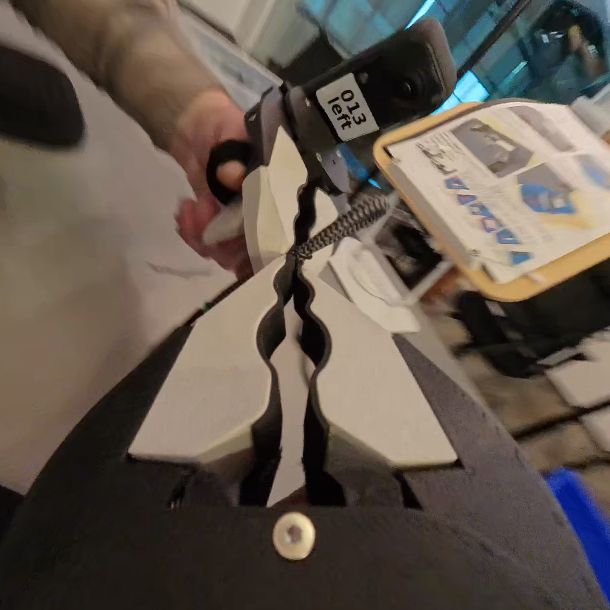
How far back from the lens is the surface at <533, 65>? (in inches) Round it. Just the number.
163
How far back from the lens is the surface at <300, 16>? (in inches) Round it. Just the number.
184
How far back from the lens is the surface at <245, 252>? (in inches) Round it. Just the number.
9
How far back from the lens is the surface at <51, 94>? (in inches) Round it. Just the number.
15
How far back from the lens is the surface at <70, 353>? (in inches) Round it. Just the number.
10
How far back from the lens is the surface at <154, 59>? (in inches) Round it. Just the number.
10
